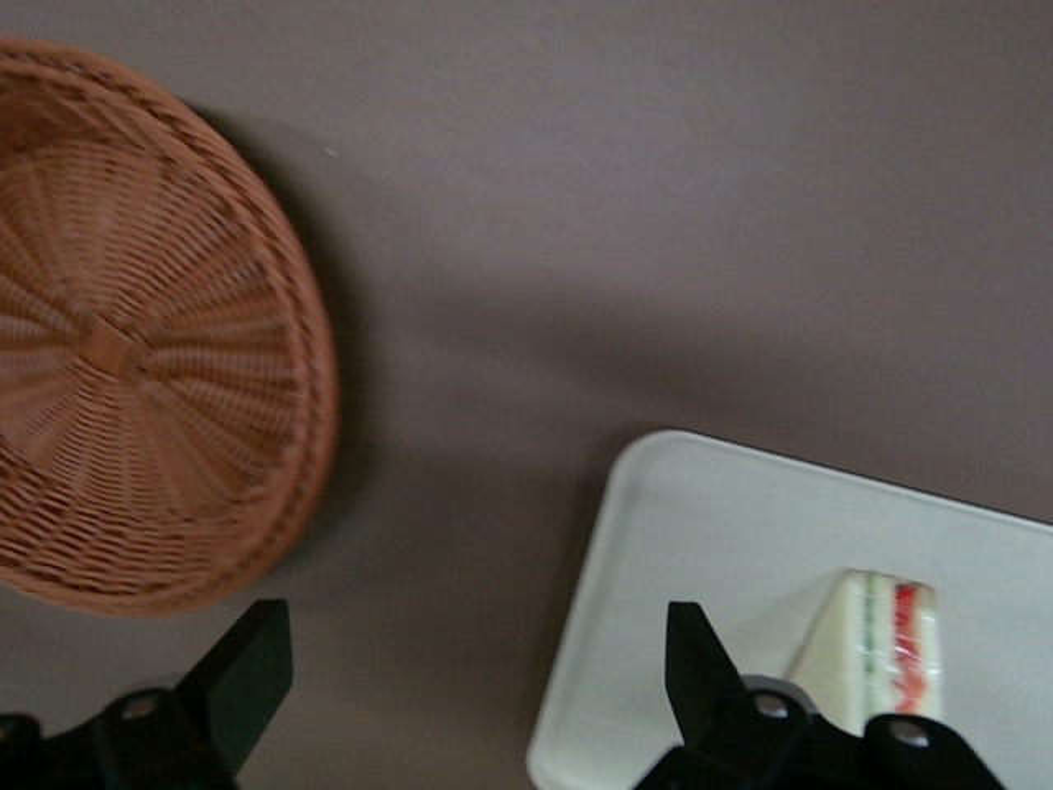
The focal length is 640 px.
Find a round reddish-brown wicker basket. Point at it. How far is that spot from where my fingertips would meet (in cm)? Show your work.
Where the fingertips would meet: at (483, 608), depth ≈ 16.3 cm
Round reddish-brown wicker basket: at (170, 361), depth ≈ 35.6 cm
Ahead = object depth - fingertip depth = 35.6 - 16.3 = 19.3 cm
Right of the fingertips ≈ -19.0 cm
Down from the fingertips ≈ -7.6 cm
Straight-line distance = √(ahead² + right² + down²) = √(19.3² + (-19.0)² + (-7.6)²) = 28.1 cm
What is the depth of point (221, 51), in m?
0.321
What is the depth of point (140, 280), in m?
0.345
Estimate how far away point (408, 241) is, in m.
0.336
